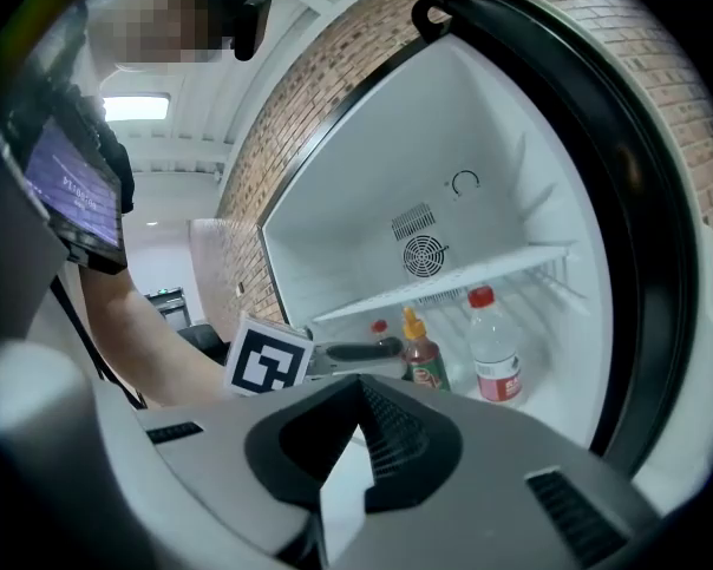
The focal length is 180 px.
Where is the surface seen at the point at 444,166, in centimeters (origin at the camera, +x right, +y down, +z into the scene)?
(14.9, -20.2, 25.1)

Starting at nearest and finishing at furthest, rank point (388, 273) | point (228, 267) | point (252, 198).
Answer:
point (388, 273)
point (252, 198)
point (228, 267)

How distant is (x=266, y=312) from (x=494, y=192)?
53.02 inches

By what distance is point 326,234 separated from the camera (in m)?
0.385

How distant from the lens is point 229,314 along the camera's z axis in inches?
77.95

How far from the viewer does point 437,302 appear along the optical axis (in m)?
0.332

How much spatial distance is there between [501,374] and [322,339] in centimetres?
29.1

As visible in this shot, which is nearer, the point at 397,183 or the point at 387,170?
the point at 387,170

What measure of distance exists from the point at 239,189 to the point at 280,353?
5.241 ft

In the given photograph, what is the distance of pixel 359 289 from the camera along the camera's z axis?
426mm

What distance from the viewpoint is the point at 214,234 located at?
6.087 feet

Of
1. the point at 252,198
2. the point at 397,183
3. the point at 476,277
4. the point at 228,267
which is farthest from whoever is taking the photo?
the point at 228,267

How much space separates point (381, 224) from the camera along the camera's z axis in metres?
0.373

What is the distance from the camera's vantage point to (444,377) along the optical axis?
0.241 metres

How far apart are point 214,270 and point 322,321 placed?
8.674 feet

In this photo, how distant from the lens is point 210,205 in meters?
1.623

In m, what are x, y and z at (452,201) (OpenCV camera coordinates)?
(0.167, -0.147, 0.270)

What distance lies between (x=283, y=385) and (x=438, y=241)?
0.316 metres

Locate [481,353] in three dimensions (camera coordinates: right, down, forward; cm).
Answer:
(15.7, 8.7, 19.0)

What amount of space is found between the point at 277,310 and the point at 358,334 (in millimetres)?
842

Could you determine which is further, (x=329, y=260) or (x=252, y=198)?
(x=252, y=198)

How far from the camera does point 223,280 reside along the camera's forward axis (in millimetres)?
1841

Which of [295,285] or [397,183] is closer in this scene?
[397,183]
